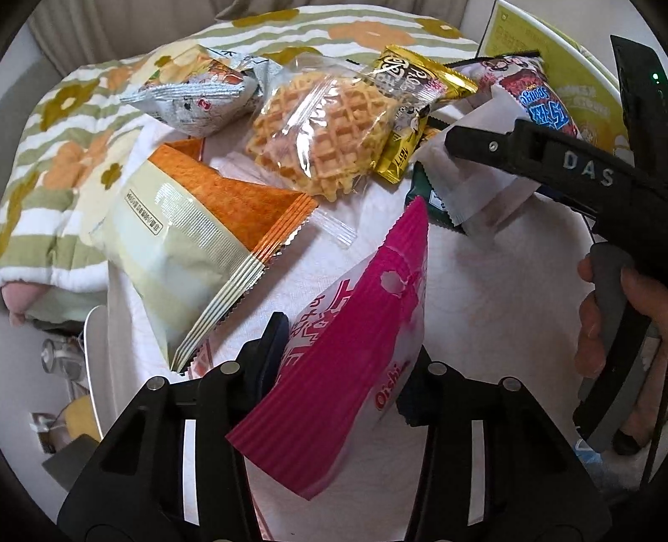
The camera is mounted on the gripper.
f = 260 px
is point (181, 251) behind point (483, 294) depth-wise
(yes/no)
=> No
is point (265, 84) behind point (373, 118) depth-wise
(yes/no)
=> Yes
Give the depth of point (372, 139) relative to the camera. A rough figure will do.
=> 134mm
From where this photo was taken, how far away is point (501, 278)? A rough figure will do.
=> 146mm
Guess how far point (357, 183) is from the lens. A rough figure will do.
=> 148mm
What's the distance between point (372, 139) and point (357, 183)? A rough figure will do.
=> 29mm
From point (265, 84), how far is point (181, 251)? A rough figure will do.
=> 143mm
